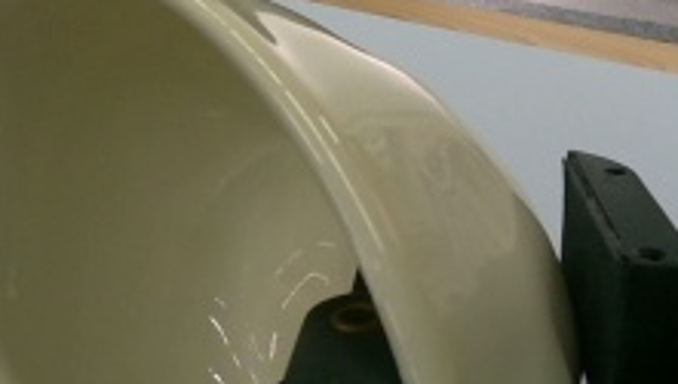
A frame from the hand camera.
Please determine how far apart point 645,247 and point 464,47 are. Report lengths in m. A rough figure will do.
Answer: 0.41 m
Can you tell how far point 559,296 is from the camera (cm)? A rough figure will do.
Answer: 9 cm
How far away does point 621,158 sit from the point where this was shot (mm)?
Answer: 347 mm
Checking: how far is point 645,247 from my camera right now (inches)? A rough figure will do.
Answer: 3 in
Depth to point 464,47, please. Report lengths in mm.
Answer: 465 mm
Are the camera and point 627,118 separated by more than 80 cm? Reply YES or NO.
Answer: NO
